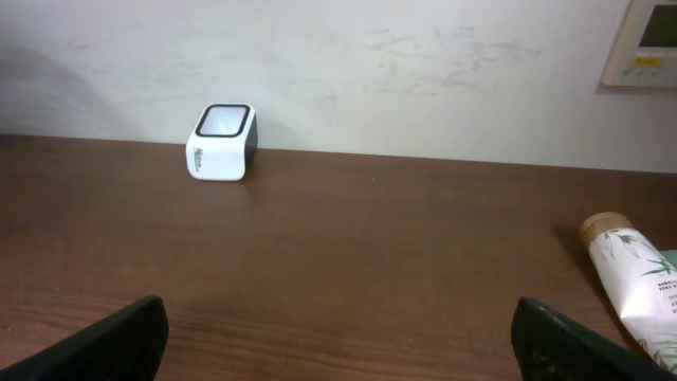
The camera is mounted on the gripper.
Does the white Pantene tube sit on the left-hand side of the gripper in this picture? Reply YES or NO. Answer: NO
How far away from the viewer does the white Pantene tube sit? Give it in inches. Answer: Maybe 12.1 inches.
